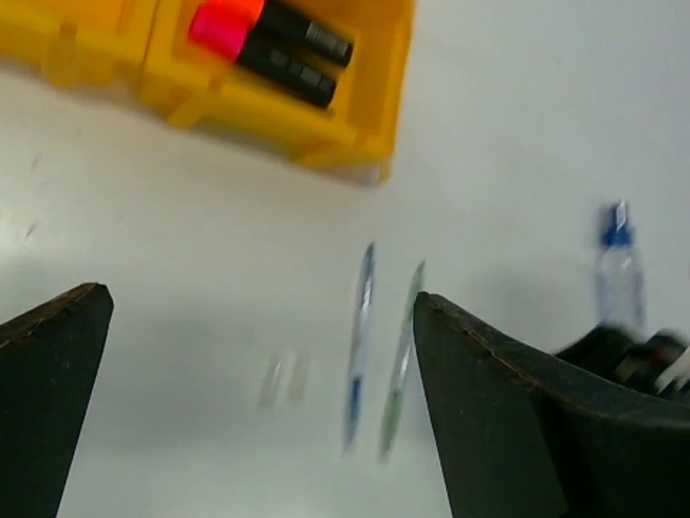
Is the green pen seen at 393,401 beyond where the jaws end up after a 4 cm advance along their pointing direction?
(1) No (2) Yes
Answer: (2) Yes
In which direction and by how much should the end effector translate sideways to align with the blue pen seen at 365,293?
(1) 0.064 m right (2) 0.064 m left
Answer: (1) 0.064 m right
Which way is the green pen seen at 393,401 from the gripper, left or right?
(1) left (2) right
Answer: (2) right
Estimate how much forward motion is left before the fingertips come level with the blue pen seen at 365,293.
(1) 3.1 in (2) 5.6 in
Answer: (2) 5.6 in
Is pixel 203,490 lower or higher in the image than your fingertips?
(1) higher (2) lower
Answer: (2) lower
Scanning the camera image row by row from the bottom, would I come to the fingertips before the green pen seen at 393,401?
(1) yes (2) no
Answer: (2) no
